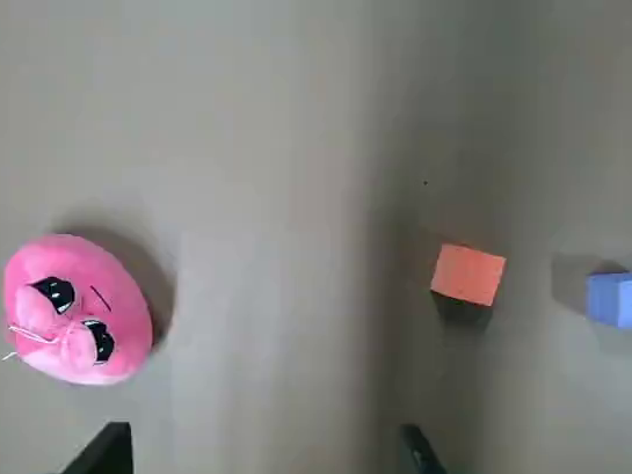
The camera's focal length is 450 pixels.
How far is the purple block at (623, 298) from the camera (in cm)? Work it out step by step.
Physical span ≈ 6.8 cm
Edge pixels: (623, 274), (623, 327)
Apparent span = 327 - 274 = 53 px
Depth = focal length × physical span / apparent span = 450 × 6.8 / 53 = 57.7 cm
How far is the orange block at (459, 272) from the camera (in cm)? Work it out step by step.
Physical span ≈ 7.8 cm
Edge pixels: (436, 266), (498, 283)
Apparent span = √((498 - 436)² + (283 - 266)²) = 64 px
Depth = focal length × physical span / apparent span = 450 × 7.8 / 64 = 54.8 cm
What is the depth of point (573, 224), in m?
0.598
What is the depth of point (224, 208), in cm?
59.2
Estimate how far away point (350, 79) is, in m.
0.569
